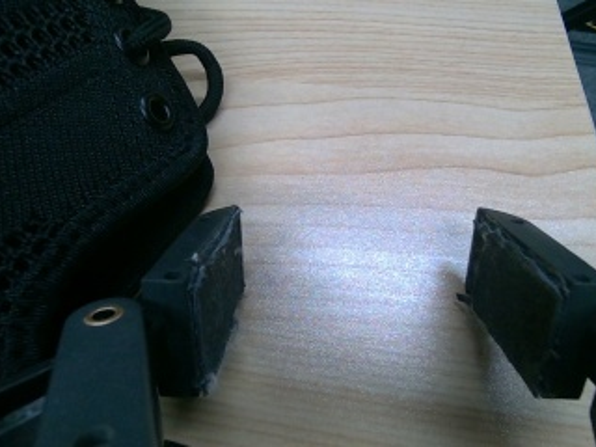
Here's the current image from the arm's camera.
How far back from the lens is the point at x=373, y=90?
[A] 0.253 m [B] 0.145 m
B
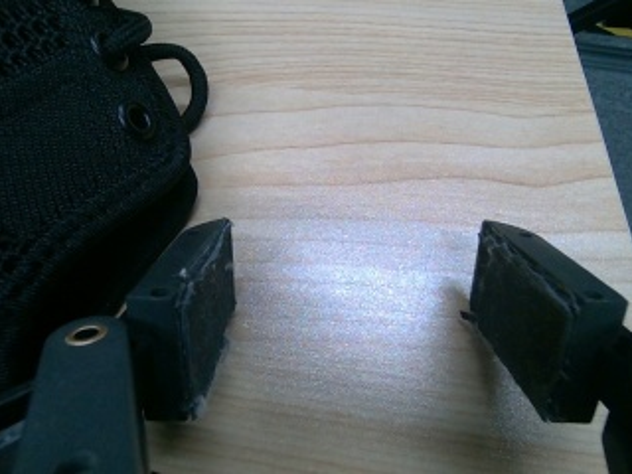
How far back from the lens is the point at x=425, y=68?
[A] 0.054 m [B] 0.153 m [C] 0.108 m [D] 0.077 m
B
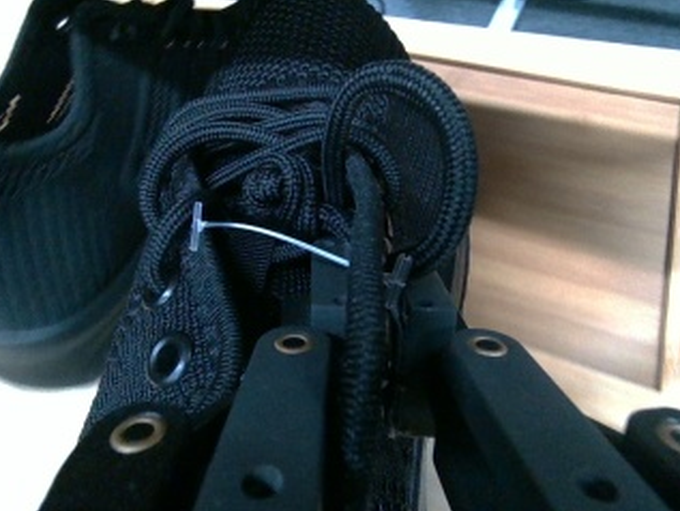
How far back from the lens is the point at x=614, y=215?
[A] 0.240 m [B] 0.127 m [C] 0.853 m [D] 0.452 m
A
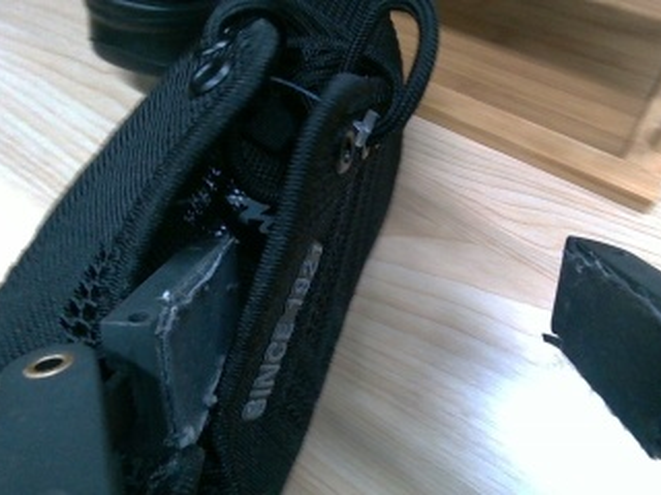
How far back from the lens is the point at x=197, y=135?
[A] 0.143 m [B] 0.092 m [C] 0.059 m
B
